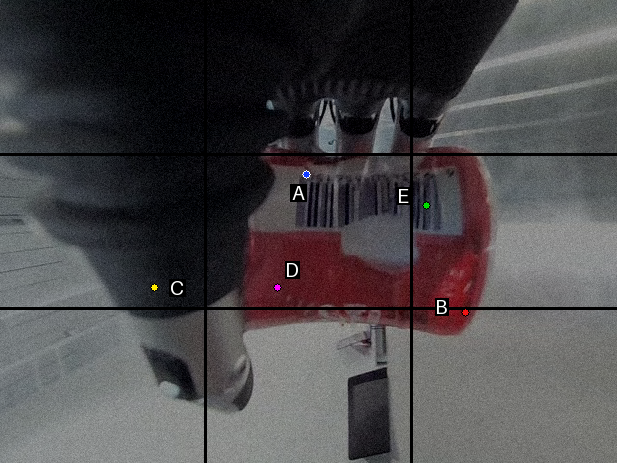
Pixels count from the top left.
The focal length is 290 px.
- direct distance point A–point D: 0.041m.
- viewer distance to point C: 0.060m.
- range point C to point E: 0.082m.
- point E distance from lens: 0.095m.
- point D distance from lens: 0.100m.
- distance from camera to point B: 0.097m.
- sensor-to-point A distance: 0.104m.
